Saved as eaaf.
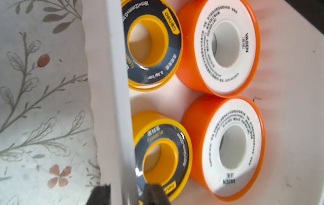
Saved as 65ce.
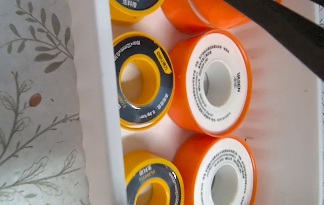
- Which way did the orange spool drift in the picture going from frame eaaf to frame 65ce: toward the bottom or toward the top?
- toward the bottom
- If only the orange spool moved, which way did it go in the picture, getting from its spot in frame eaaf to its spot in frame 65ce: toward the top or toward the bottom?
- toward the bottom
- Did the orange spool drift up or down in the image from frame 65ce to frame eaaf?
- up
